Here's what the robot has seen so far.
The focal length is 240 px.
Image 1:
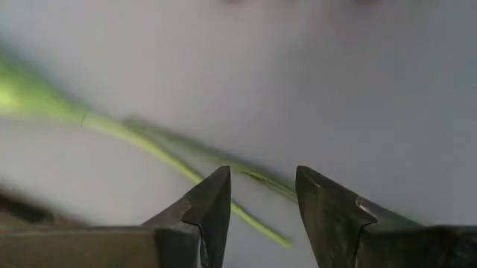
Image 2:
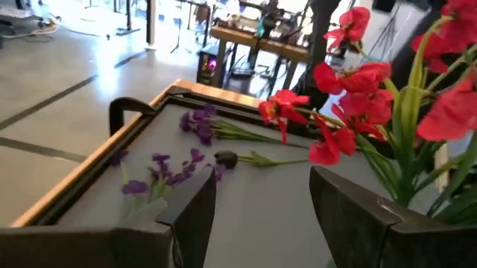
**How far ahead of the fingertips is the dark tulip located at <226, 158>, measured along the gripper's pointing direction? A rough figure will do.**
About 34 cm, forward only.

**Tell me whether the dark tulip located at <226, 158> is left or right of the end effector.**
The dark tulip located at <226, 158>? left.

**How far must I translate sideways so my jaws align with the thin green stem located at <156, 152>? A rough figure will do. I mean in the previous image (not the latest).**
Estimate: 6 cm to the left.

